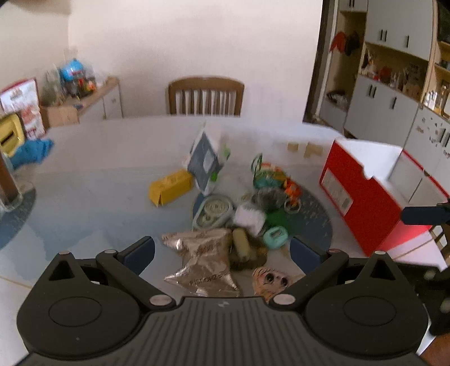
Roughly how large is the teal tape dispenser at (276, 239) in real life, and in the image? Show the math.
Physical span ~ 3.4 cm
Edges: (269, 228), (281, 247)
Apparent span = sqrt((281 - 269)**2 + (247 - 228)**2) = 22 px
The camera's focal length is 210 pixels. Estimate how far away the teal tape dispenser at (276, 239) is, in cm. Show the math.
Distance from the camera = focal length * physical span / apparent span = 210 * 3.4 / 22 = 32.5 cm
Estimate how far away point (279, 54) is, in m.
1.120
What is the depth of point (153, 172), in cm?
41.6
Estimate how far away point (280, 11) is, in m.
0.922
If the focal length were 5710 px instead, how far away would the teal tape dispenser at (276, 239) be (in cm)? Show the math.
Distance from the camera = focal length * physical span / apparent span = 5710 * 3.4 / 22 = 882.5 cm
